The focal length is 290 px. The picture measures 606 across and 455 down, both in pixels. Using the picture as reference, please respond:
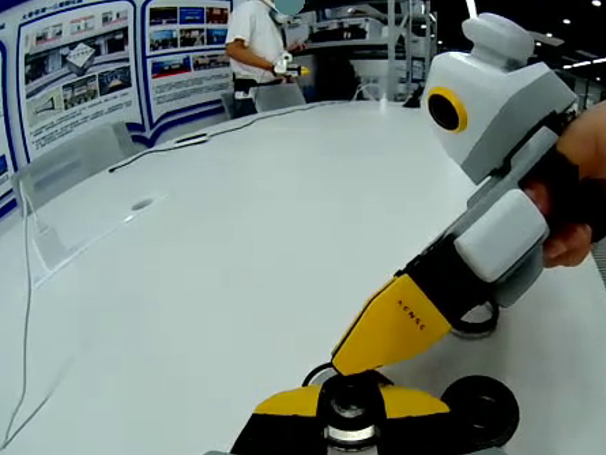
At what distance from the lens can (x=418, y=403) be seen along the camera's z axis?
0.246 ft

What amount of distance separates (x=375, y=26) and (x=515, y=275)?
266.5 centimetres

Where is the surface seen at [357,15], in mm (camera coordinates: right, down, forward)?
(582, -2847, 3060)

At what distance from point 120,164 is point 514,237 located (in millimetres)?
984

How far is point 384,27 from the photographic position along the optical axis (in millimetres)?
2133

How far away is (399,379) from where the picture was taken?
134 mm

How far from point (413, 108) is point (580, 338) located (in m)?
1.251

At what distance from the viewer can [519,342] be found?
0.135 metres

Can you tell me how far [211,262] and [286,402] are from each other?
18.9 centimetres

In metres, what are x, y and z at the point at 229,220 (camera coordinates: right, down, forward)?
(-0.085, -0.009, 0.325)

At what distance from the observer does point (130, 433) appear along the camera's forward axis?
0.114 metres

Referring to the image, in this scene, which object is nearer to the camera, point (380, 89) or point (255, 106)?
point (255, 106)

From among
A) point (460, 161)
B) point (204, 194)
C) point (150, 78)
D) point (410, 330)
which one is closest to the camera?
point (410, 330)

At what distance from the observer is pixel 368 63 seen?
227.8 centimetres

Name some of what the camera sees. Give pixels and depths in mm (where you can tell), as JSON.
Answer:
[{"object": "thin black rubber ring", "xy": [313, 373]}, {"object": "small metal wheel", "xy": [350, 410], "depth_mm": 109}]

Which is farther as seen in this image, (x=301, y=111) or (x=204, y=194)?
(x=301, y=111)

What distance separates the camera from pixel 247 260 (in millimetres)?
251

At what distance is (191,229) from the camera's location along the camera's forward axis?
1.045 ft
